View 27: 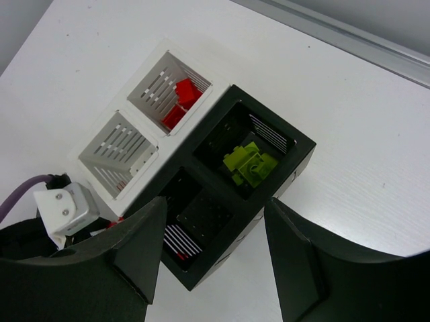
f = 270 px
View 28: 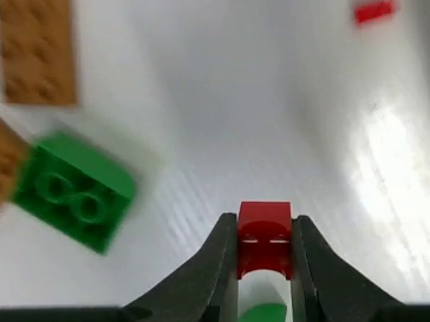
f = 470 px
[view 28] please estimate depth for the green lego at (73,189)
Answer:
About 20.1 cm.
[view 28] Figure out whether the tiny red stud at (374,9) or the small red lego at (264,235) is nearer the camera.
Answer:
The small red lego, by the look of it.
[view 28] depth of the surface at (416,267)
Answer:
It's roughly 19.9 cm from the lens.
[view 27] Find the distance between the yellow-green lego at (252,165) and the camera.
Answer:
Maybe 32.5 cm.
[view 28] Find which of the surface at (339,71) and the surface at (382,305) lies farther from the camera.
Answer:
I'd go with the surface at (339,71).
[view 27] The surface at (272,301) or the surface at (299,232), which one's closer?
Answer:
Looks like the surface at (299,232).
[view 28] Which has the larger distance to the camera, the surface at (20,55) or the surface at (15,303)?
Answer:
The more distant is the surface at (15,303).
